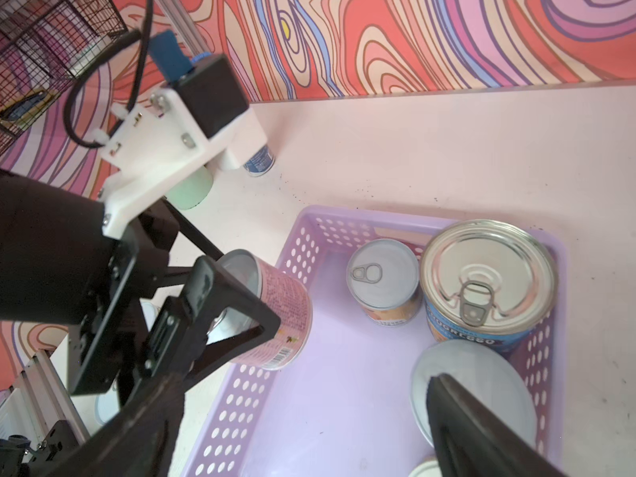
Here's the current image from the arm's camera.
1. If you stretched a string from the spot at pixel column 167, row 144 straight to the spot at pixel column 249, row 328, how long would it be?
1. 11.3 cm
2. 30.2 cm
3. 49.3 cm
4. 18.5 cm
1
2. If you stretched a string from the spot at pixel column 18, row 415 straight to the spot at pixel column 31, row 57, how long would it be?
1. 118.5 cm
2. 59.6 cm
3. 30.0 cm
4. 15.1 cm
2
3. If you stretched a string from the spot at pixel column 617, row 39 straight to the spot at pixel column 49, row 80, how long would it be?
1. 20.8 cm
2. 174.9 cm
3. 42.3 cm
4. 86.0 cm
4
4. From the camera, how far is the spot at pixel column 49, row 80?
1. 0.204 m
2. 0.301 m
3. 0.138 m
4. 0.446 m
4
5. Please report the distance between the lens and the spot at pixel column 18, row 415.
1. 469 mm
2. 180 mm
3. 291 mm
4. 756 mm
1
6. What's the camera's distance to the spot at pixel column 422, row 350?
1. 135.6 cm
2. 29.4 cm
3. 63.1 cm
2
